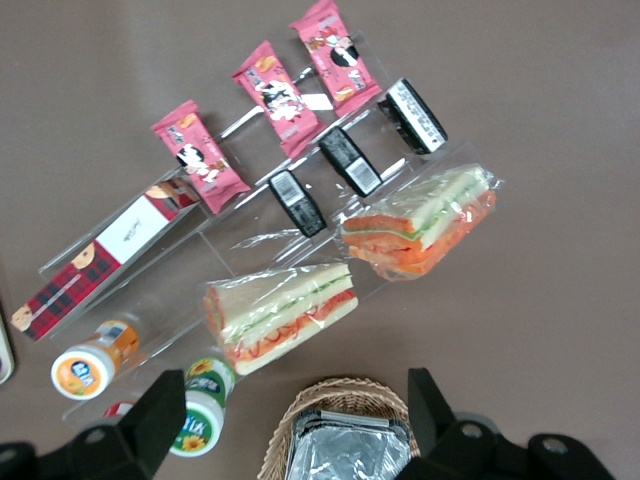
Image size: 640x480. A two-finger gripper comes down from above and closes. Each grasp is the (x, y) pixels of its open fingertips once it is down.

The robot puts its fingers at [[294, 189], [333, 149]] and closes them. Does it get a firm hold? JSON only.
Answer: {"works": false, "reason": "finger_hits_object"}

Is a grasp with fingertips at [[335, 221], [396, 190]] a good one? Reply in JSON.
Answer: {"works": false, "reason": "slips"}

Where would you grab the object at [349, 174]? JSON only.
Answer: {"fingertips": [[323, 175], [371, 149]]}

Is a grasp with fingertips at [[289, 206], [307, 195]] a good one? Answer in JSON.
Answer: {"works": false, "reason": "too_narrow"}

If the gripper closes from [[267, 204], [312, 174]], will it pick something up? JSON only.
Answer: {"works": true}

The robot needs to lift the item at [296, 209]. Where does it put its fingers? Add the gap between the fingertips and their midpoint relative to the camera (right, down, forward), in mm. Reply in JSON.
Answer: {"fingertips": [[278, 214], [318, 187]], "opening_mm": 51, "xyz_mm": [-28, -42, 411]}

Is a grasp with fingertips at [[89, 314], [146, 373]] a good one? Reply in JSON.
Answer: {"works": false, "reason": "slips"}

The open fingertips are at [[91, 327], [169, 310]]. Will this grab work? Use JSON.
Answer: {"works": false, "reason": "finger_hits_object"}

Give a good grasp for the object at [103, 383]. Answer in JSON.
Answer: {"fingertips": [[69, 336], [123, 386]]}

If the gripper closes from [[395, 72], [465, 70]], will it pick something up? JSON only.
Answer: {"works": false, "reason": "slips"}

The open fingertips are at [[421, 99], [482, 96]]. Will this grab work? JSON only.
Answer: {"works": false, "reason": "finger_hits_object"}

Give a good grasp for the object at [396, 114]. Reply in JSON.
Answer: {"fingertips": [[389, 139], [432, 107]]}

